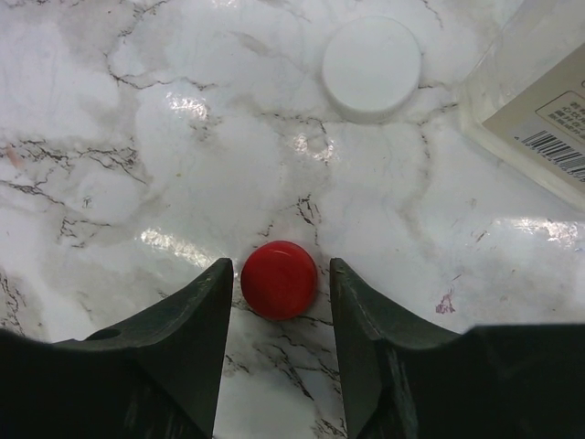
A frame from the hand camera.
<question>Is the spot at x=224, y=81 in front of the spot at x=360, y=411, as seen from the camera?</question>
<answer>no</answer>
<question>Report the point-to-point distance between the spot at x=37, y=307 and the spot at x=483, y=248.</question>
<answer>21.2 centimetres</answer>
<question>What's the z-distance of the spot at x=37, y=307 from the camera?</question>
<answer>18.0 centimetres</answer>
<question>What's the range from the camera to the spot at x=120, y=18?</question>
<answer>17.0 centimetres</answer>
